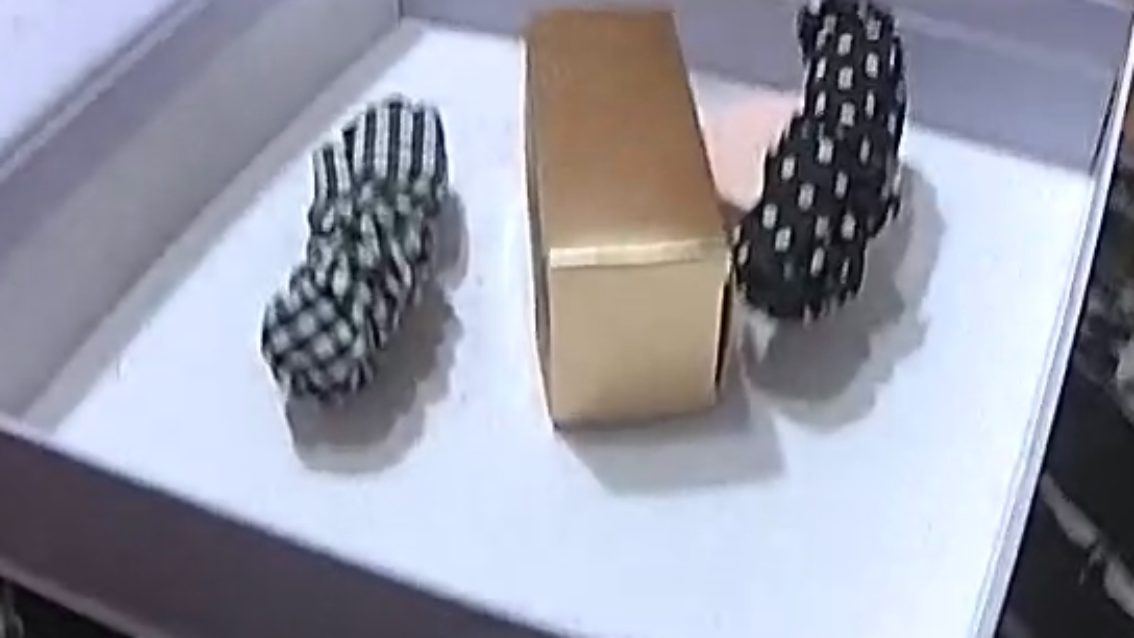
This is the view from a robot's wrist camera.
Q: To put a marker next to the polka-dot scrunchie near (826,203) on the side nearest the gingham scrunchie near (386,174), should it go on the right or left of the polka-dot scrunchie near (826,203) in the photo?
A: Left.
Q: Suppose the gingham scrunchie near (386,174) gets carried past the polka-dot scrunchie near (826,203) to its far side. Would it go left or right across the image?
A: Right.
